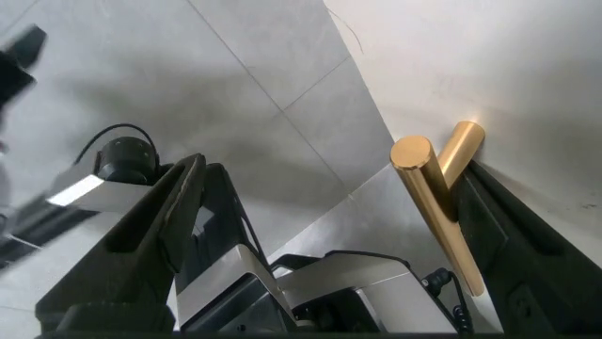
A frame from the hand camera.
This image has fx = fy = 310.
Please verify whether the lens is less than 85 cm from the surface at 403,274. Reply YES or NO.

YES.

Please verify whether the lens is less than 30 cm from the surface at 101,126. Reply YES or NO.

NO.

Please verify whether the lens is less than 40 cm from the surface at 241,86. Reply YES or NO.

NO.

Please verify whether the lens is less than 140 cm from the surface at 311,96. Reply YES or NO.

YES.

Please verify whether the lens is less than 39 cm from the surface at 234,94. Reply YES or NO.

NO.

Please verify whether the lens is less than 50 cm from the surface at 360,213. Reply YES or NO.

NO.

